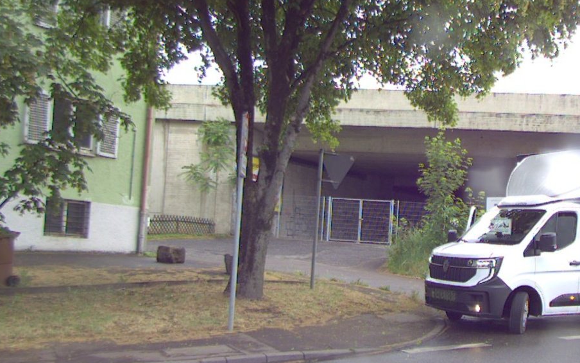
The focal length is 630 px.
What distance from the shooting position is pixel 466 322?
10.7 meters

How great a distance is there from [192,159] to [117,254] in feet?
55.2

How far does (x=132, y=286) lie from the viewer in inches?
455

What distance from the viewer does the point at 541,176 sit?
11289 millimetres

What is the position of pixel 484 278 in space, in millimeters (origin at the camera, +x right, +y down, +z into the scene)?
(3191, 1512, 9965)

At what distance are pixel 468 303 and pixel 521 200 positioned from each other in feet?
7.46

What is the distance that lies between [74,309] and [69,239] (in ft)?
26.4

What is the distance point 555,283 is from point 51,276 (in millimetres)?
9140

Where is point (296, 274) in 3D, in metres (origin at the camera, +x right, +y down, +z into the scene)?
(0.15, 2.12, 15.00)

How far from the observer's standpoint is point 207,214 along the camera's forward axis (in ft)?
108

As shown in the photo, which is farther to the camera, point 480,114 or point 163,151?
point 163,151

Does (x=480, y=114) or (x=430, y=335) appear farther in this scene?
(x=480, y=114)

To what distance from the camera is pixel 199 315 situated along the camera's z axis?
10014 millimetres

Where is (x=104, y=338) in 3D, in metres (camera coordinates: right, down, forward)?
(-2.41, 2.01, 8.62)

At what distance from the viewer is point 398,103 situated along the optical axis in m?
30.6

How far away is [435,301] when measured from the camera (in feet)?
34.8

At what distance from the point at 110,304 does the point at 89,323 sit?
1.32 m

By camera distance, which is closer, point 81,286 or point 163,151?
point 81,286

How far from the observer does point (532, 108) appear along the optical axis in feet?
94.5

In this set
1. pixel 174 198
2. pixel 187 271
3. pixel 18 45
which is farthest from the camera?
pixel 174 198

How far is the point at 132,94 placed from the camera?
50.7 ft

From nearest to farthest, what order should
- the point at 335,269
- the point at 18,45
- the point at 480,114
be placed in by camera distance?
the point at 18,45 → the point at 335,269 → the point at 480,114

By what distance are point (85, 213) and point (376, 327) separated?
10767 mm
